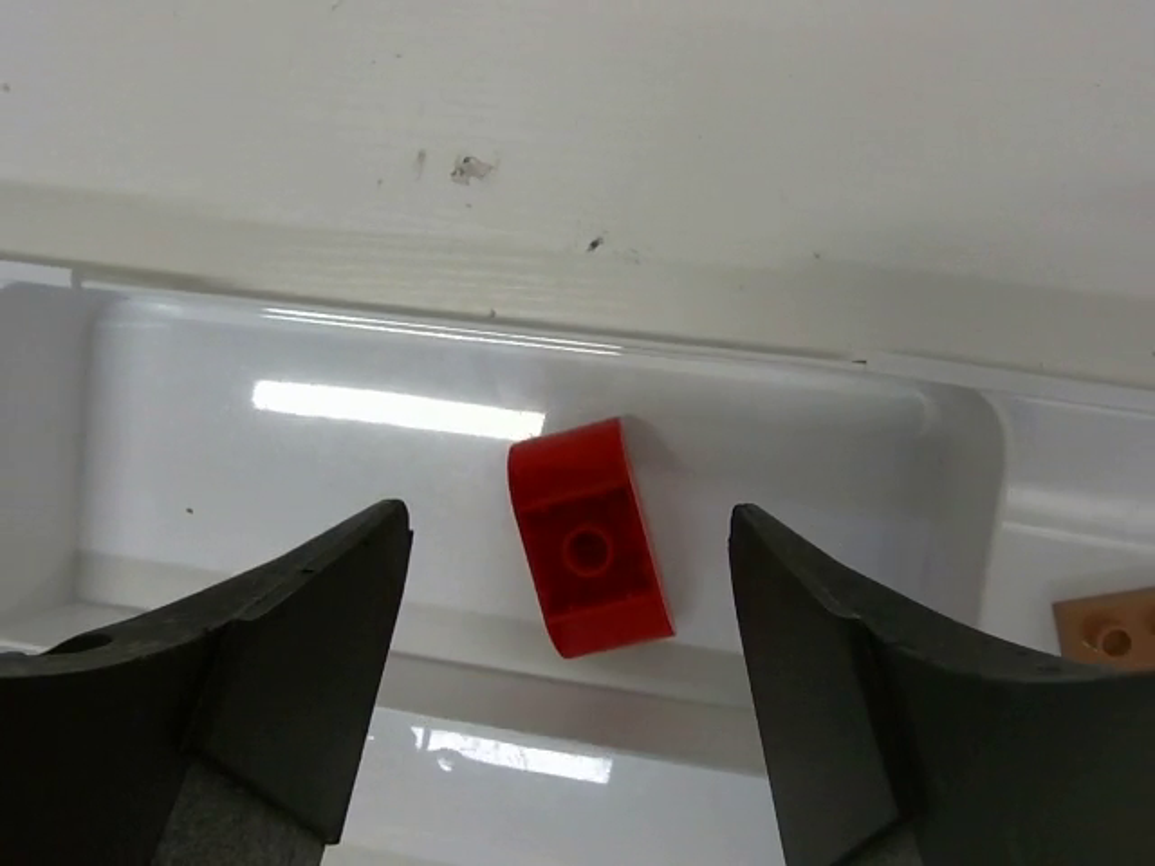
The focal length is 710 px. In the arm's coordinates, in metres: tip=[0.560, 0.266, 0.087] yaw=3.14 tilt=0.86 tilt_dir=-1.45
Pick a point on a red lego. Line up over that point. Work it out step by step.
Red lego: at (571, 479)
Where the gripper would land: (588, 501)
Error right in the picture ≈ -0.005 m
Error up in the picture ≈ 0.006 m
Picture right, in the arm's axes = (cos(yaw), sin(yaw)) = (cos(3.14), sin(3.14)) = (-1.000, 0.002)
Picture up, in the arm's axes = (-sin(yaw), cos(yaw)) = (-0.002, -1.000)
Move = error right × picture right + error up × picture up = -0.005 × (-1.000, 0.002) + 0.006 × (-0.002, -1.000) = (0.005, -0.006) m
New position = tip + move = (0.560, 0.266) + (0.005, -0.006) = (0.565, 0.260) m
Distance to move = √(0.005² + (-0.006)²) = 0.008 m
Already lined up (within 0.02 m)? 0.008 < 0.02, so yes
